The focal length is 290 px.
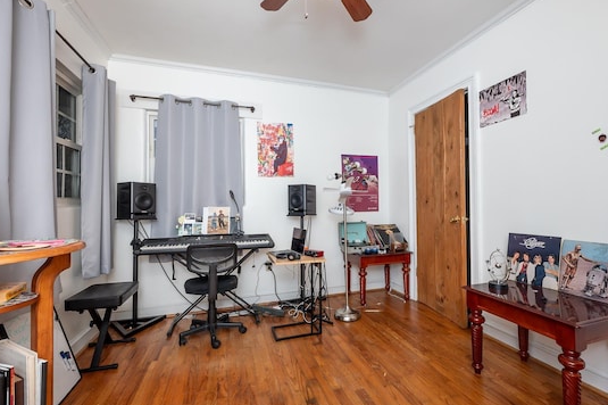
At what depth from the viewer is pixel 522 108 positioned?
6.84 ft

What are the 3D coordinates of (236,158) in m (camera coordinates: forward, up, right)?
(3.28, 0.49, -0.73)

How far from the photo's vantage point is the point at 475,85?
2.46 metres

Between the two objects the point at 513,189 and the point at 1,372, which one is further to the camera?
the point at 513,189

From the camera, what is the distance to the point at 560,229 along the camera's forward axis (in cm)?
183

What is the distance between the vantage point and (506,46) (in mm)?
2193

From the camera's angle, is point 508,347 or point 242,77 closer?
point 508,347

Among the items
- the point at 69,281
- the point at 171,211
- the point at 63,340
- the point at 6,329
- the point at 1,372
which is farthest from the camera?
the point at 171,211

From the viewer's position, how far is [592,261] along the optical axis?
1.61 metres

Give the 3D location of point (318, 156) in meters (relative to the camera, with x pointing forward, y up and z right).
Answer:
(3.63, 0.58, 0.20)

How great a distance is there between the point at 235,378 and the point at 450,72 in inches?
127

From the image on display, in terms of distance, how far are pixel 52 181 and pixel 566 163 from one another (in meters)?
3.19

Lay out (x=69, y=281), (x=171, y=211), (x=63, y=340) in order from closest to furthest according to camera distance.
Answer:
(x=63, y=340), (x=69, y=281), (x=171, y=211)

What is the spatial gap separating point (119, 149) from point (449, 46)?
3447mm

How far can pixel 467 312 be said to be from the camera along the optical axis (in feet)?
8.23

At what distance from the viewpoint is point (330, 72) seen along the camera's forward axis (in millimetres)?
3312

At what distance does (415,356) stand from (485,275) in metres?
0.96

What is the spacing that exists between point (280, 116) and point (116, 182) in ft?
6.04

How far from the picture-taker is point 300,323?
2.82 meters

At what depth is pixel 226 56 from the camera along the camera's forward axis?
3.01 metres

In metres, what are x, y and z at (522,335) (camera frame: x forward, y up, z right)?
(2.00, -0.97, 1.60)

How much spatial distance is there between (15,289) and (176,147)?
6.74 feet

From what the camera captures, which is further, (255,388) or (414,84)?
(414,84)
